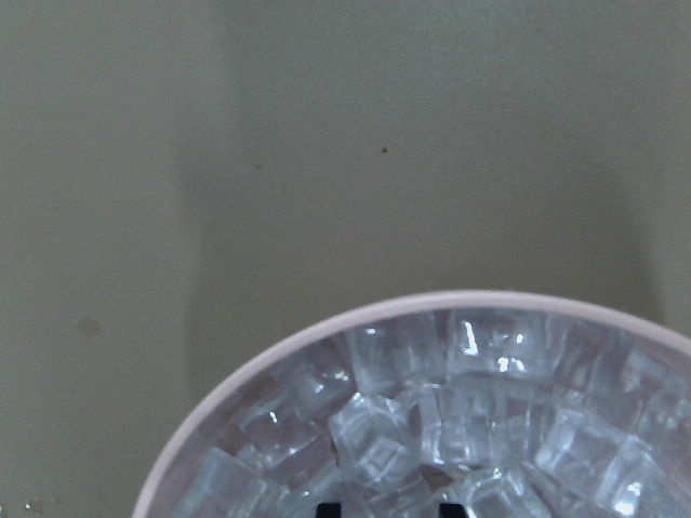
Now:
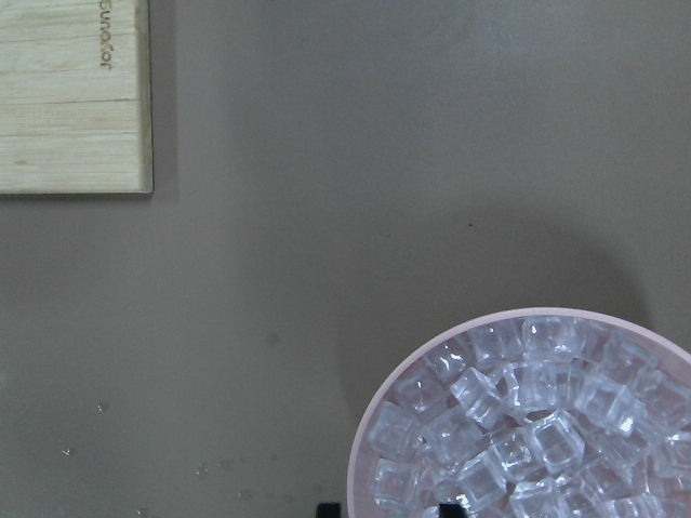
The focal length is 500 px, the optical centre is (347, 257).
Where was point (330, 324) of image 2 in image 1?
[173, 305]
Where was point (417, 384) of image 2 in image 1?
[271, 417]
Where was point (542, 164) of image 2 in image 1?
[500, 53]
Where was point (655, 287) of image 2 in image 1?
[666, 253]
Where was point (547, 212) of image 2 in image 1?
[506, 132]
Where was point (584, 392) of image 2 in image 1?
[554, 435]
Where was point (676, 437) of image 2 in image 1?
out of view
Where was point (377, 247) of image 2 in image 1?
[243, 185]
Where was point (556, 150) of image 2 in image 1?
[523, 29]
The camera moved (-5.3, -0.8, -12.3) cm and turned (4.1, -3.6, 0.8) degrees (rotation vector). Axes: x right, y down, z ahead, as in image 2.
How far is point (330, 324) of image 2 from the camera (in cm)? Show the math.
Match in image 1: (173, 305)
Lens distortion: small
Corrected for the turn = (173, 305) rotated by (-4.1, 3.6, -0.8) degrees = (207, 342)
Disparity in x = 207 - 330 = -123 px
Pixels from centre = 207 - 347 = -140 px
Depth = (focal length * move right - pixels from centre * move ahead) / disparity = (500 * (-5.3) - (-140) * (-12.3)) / (-123) = (-2650 - 1722) / (-123) = -4372 / (-123) = 35.5 cm
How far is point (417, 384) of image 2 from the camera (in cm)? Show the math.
Match in image 1: (271, 417)
Lens distortion: small
Corrected for the turn = (271, 417) rotated by (-4.1, 3.6, -0.8) degrees = (304, 457)
Disparity in x = 304 - 417 = -113 px
Pixels from centre = 304 - 347 = -43 px
Depth = (focal length * move right - pixels from centre * move ahead) / disparity = (500 * (-5.3) - (-43) * (-12.3)) / (-113) = (-2650 - 528.9) / (-113) = -3178.9 / (-113) = 28.1 cm
